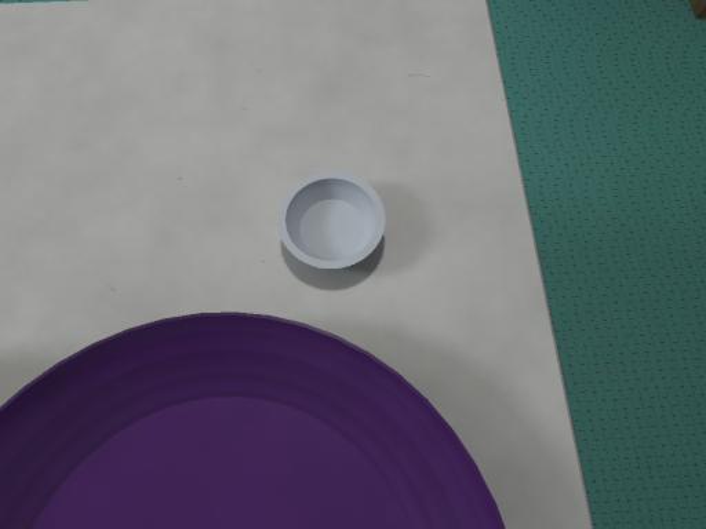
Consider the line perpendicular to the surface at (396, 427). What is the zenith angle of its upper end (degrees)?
About 32 deg.
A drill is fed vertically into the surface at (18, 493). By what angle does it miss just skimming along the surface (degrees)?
About 61 deg.
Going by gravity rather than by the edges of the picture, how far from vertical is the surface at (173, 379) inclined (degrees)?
About 61 deg.
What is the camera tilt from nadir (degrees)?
About 21 deg.
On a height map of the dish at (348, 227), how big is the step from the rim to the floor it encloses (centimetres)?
About 1.3 cm.
